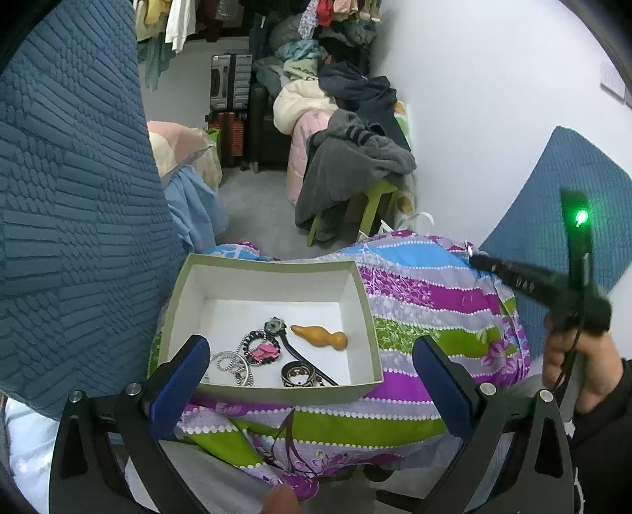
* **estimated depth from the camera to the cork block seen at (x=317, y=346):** not in the image
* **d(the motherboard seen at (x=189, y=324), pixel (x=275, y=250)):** no motherboard visible
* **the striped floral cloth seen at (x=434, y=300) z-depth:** 19 inches
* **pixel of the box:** (x=273, y=389)
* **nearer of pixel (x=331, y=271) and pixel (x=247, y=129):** pixel (x=331, y=271)
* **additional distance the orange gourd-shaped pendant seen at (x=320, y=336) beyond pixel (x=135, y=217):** 4 inches
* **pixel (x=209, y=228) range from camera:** 23 inches
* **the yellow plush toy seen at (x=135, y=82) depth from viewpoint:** yellow plush toy not visible
